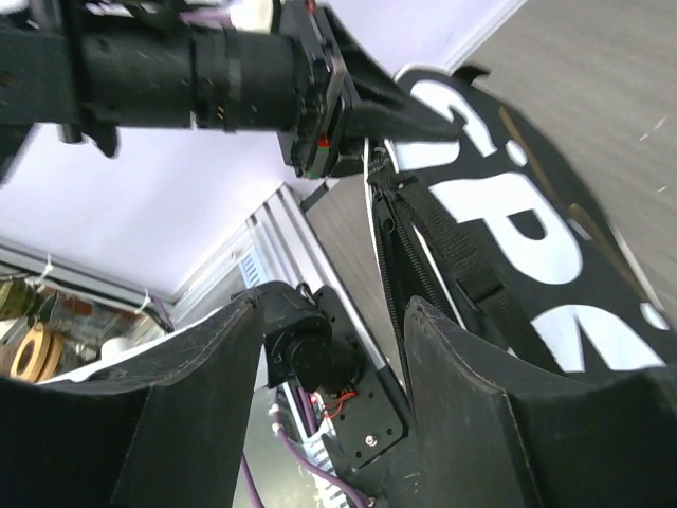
depth of point column 163, row 459	6.7 centimetres.
depth of point column 418, row 123	24.3 centimetres.
depth of point column 285, row 138	26.1 centimetres.
